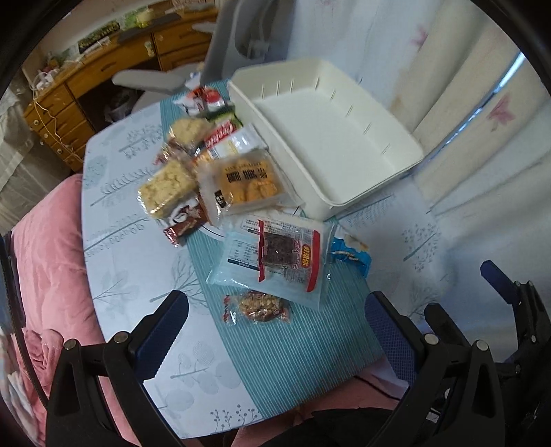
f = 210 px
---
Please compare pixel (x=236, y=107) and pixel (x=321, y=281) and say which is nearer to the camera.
pixel (x=321, y=281)

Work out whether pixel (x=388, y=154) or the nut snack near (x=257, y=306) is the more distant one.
pixel (x=388, y=154)

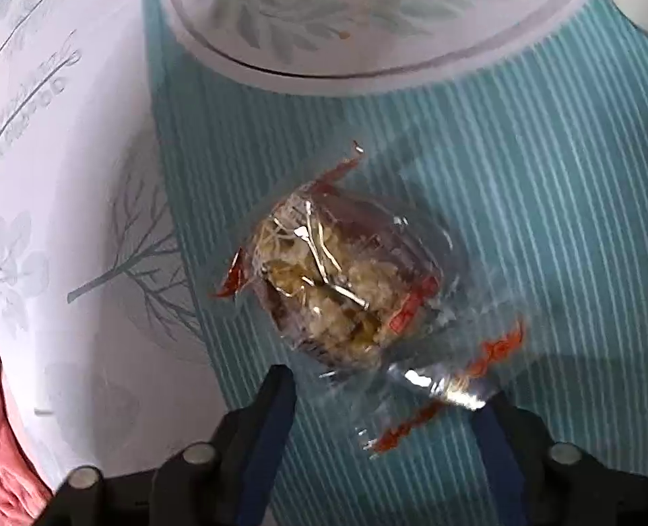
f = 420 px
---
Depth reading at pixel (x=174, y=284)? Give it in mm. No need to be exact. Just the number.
157

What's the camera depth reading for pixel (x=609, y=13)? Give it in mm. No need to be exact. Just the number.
97

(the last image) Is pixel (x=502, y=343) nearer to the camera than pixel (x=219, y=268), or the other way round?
pixel (x=502, y=343)

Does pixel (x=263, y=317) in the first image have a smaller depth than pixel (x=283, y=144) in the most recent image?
No

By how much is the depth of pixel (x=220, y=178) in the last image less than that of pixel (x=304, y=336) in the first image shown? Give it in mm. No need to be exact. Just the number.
126

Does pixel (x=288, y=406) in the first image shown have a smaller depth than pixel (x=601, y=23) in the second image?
No

